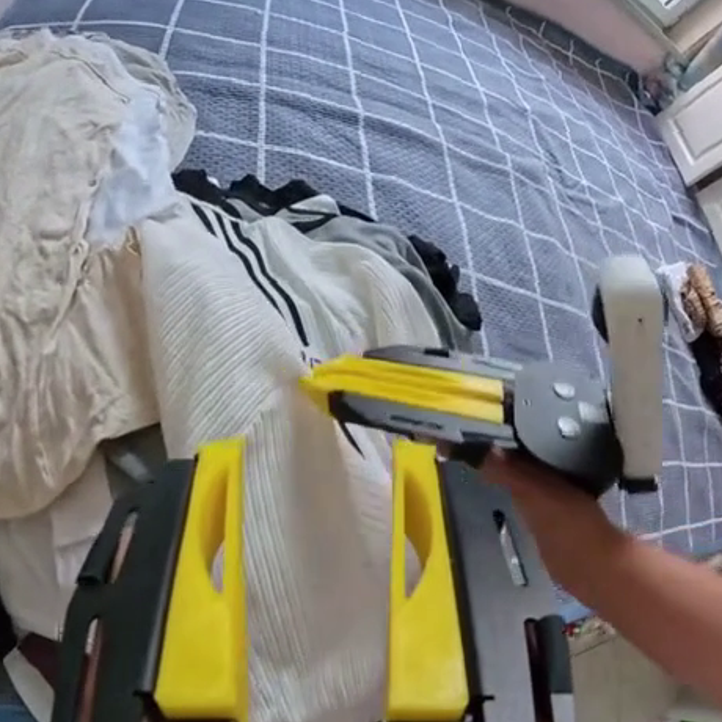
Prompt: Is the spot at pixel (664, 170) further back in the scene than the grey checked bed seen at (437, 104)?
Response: yes

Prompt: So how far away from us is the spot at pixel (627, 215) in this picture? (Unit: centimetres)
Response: roughly 128 cm

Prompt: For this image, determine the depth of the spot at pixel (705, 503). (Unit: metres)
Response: roughly 1.03 m

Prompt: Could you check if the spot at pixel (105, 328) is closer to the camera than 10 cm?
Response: no

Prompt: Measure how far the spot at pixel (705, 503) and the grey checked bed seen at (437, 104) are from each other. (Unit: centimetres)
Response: roughly 128 cm

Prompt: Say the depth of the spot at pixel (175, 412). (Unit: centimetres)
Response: roughly 29 cm

